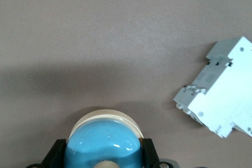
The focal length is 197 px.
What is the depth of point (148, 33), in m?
0.183
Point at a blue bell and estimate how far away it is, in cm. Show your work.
Location: (104, 157)
Edge pixels: (65, 153), (142, 153)
Apparent span = 142 - 65 = 77 px
Actual span ≈ 5.4 cm
Distance = focal length · actual span / apparent span = 197 · 5.4 / 77 = 13.8 cm
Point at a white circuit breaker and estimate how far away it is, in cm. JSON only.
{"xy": [229, 89], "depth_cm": 15.7}
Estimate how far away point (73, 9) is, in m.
0.178
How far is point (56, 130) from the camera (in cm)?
18.5
